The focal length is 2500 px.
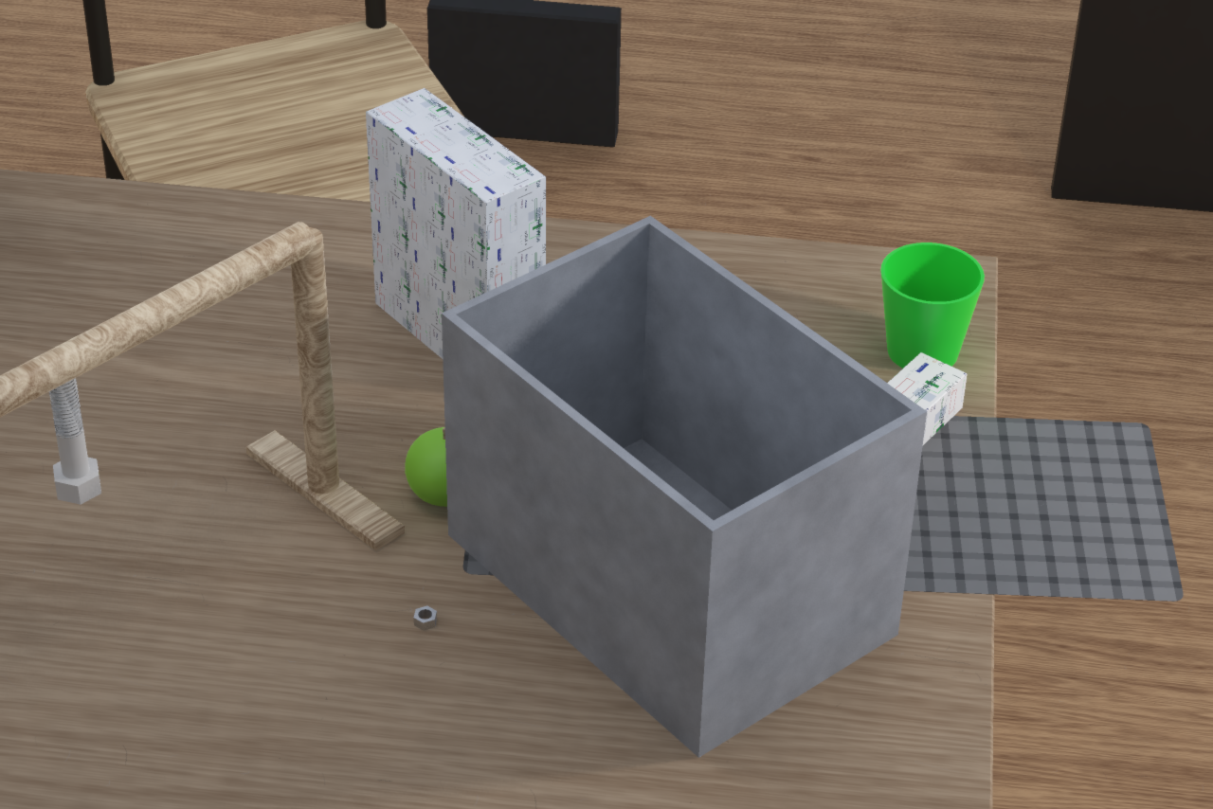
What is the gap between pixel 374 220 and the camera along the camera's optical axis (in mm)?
2132

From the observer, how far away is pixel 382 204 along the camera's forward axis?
83.05 inches

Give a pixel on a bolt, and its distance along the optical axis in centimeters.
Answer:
(72, 448), 176.6 centimeters

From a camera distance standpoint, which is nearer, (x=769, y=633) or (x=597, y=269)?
(x=769, y=633)

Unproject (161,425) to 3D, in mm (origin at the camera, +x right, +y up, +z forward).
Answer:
(-367, -18, 2062)

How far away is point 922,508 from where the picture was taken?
2.000 metres

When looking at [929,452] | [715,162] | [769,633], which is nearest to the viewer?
[769,633]

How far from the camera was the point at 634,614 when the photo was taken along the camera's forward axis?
5.837ft

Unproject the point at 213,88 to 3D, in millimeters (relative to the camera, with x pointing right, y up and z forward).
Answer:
(-516, 415, 3282)

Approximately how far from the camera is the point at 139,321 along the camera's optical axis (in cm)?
174.2

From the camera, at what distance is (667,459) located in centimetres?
203.6

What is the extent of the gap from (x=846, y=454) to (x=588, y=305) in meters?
0.296

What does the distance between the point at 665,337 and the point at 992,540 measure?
0.997 ft

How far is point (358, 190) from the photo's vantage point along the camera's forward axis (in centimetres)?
310.8

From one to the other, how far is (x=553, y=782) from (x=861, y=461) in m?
0.315

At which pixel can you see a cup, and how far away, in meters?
[929, 300], 2.161 meters

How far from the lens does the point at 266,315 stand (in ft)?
7.149

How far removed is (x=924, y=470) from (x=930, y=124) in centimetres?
212.8

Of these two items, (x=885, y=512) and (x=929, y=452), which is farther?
(x=929, y=452)
